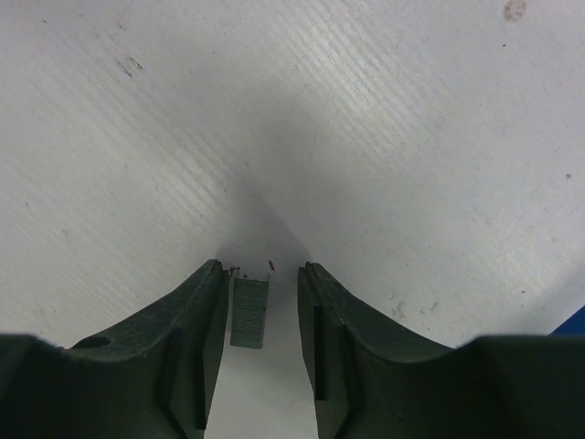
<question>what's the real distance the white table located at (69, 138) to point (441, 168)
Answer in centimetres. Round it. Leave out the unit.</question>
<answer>13</answer>
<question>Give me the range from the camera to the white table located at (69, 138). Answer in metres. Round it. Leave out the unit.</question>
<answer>0.14</answer>
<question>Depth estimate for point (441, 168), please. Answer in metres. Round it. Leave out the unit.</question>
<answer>0.14</answer>
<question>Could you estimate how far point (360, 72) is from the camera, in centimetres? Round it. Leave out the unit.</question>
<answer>13</answer>
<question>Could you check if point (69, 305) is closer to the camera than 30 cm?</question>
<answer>yes</answer>
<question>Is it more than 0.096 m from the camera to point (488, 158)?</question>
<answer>yes</answer>
